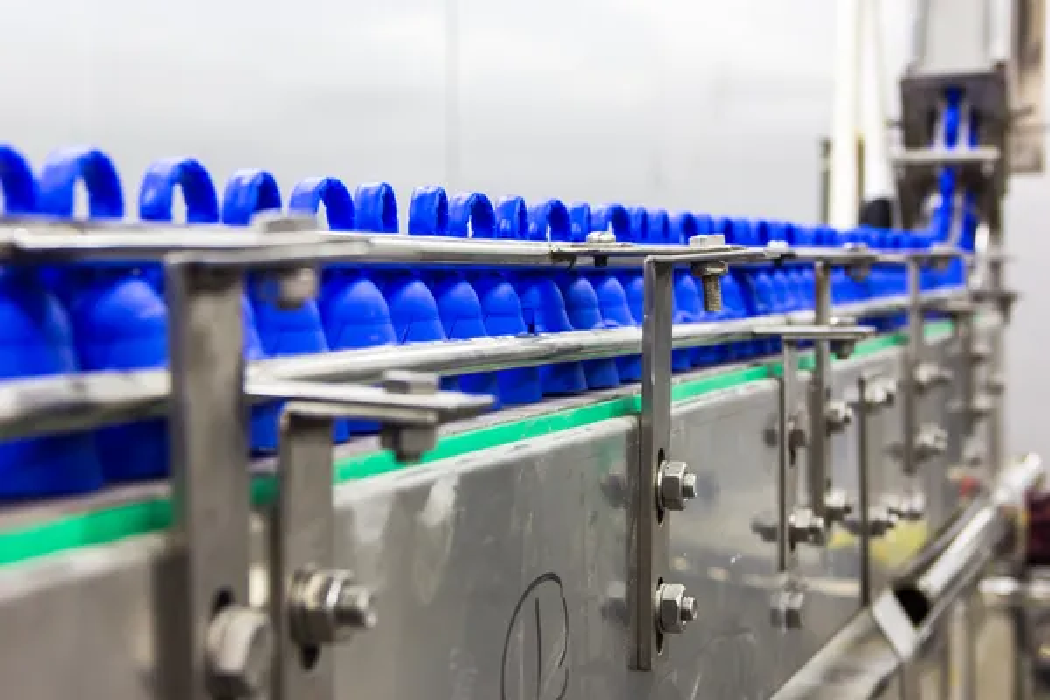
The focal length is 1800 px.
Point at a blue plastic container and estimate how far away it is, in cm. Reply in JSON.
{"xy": [111, 312], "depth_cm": 55.7}
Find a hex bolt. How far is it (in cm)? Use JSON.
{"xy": [287, 279], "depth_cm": 53.3}
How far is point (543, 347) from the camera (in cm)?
77.8
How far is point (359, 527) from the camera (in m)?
0.61
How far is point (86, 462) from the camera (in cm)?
53.9
